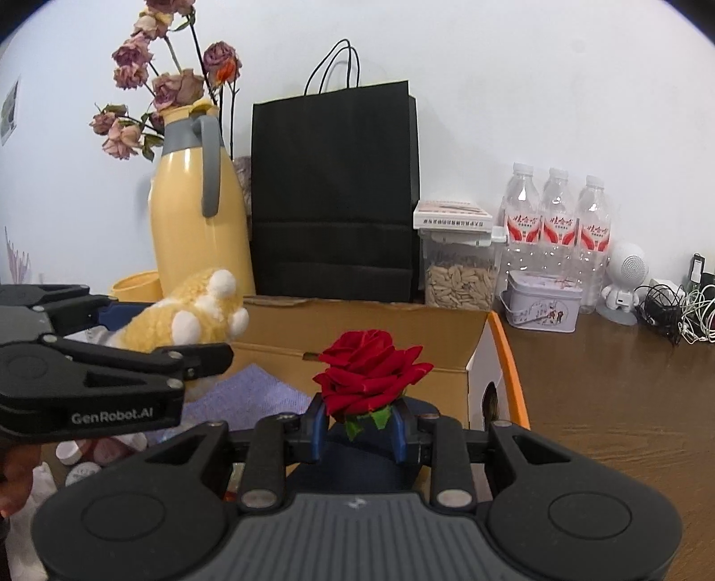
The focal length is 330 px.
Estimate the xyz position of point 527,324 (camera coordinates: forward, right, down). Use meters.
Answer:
(0.410, 0.230, 0.002)

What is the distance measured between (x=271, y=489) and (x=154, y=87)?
54.1 cm

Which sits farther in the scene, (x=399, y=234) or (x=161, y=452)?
(x=399, y=234)

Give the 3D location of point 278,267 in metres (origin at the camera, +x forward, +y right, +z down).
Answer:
(0.507, -0.124, -0.087)

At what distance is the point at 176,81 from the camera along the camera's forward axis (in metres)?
0.326

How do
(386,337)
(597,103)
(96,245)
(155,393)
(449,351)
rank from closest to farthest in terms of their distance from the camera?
(155,393) < (386,337) < (449,351) < (597,103) < (96,245)

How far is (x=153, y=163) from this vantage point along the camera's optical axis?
62.2cm

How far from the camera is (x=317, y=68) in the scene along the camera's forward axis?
44.0cm

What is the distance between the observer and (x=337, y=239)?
464 mm

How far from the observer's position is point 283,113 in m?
0.417

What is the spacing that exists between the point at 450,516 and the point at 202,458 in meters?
0.056

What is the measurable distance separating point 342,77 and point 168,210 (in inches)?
14.26

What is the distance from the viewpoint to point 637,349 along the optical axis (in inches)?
13.48

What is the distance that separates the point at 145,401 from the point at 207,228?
1.050ft

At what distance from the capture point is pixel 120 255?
30.31 inches

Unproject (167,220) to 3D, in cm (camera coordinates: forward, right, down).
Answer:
(35.6, -23.9, -12.9)

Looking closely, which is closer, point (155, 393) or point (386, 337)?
point (155, 393)

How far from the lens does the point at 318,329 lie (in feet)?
1.131

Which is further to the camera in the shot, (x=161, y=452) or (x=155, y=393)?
(x=155, y=393)

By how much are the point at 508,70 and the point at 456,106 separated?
11.7cm

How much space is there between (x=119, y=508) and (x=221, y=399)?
256 millimetres

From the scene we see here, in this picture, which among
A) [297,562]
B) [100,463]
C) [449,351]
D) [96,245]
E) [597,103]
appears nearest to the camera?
[297,562]

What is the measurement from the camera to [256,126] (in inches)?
17.07
